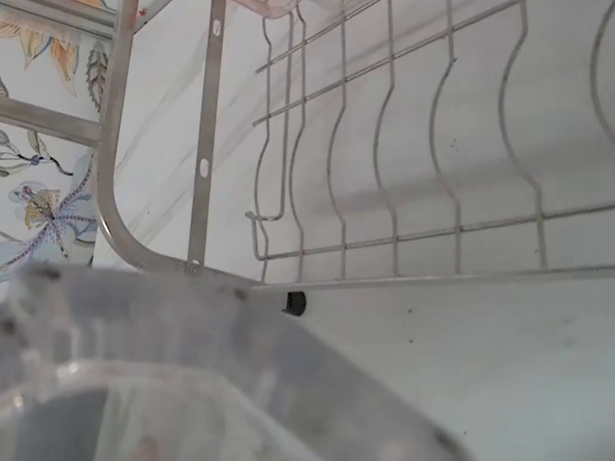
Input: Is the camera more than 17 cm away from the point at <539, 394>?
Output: yes
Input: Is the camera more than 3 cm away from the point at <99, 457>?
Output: yes
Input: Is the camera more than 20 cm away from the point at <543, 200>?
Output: yes
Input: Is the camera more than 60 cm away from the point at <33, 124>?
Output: no
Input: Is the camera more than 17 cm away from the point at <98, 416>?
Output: no
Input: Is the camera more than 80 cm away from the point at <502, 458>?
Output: no
